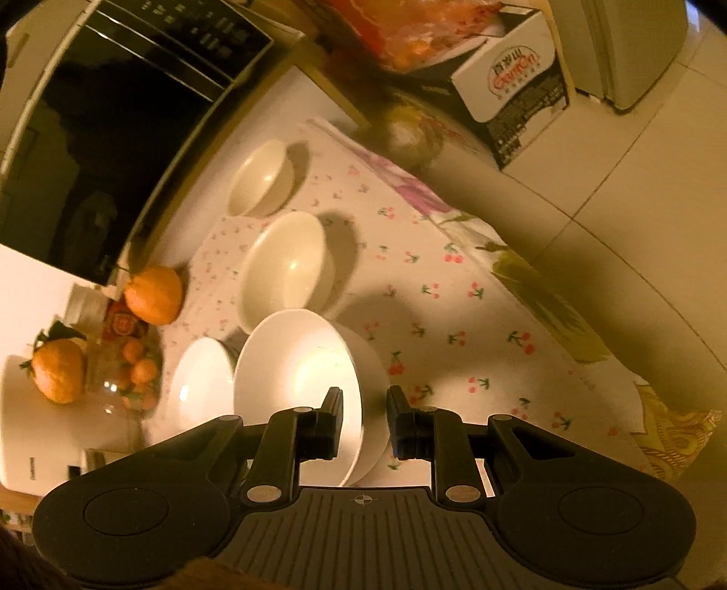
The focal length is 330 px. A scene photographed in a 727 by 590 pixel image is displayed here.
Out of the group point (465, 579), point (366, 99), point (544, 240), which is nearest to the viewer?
point (465, 579)

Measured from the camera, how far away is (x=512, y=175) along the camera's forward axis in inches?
21.89

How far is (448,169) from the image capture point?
644 mm

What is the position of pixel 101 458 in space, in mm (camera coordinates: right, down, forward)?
(-388, 213, 356)

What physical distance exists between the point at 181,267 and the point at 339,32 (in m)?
0.534

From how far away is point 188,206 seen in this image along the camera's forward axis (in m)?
0.467

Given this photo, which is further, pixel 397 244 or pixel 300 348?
pixel 397 244

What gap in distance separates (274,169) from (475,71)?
33.0 centimetres

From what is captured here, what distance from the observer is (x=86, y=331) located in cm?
41.5

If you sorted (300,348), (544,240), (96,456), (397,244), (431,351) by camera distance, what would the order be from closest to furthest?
1. (300,348)
2. (431,351)
3. (397,244)
4. (96,456)
5. (544,240)

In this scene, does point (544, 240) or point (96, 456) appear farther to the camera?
point (544, 240)

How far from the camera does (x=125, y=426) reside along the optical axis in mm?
447

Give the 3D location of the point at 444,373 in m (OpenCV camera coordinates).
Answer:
(0.051, 0.038, 0.211)

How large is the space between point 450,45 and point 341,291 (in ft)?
1.485

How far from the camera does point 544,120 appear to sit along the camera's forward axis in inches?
20.09

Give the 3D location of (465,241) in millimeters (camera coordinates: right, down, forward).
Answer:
(72, -51, 230)

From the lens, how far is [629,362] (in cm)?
37.6

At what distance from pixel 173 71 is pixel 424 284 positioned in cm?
37.5

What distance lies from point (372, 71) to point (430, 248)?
1.830 ft

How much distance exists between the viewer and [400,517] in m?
0.052

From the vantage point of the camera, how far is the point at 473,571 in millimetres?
38

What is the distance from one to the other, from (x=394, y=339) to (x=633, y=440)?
0.172 m

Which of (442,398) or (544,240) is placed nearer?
(442,398)
